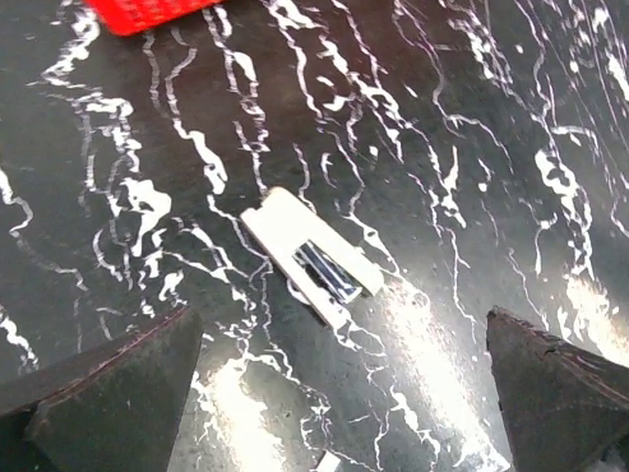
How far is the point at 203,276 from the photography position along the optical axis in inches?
14.50

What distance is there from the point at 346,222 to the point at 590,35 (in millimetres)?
269

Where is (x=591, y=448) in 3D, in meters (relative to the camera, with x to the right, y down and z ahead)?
(0.048, 0.037, 0.081)

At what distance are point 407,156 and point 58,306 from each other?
280 mm

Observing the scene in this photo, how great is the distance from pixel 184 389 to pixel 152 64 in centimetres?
32.4

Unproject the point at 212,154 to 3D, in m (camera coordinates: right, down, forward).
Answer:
(-0.077, -0.061, 0.385)

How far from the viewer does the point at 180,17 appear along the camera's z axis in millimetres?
405

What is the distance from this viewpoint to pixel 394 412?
355 millimetres

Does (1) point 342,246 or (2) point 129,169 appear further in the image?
(2) point 129,169

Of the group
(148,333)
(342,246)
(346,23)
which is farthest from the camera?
(346,23)

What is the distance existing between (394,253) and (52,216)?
0.253m

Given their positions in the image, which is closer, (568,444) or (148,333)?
(568,444)

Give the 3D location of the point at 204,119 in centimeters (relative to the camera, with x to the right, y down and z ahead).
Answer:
(-8.4, -8.9, 39.0)

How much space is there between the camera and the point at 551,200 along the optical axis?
1.269 feet

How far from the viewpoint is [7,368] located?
1.158 ft

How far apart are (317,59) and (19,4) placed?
23.3 centimetres

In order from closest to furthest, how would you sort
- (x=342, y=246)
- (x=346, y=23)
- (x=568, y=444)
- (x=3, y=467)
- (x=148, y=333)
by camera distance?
(x=3, y=467)
(x=568, y=444)
(x=148, y=333)
(x=342, y=246)
(x=346, y=23)

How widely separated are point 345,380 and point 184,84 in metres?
0.256

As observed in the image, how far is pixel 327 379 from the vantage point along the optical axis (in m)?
0.358

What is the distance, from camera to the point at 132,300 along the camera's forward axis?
0.364 m

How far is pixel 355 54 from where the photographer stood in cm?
40.4

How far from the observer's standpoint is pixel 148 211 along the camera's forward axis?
0.376m

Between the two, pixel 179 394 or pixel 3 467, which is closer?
pixel 3 467
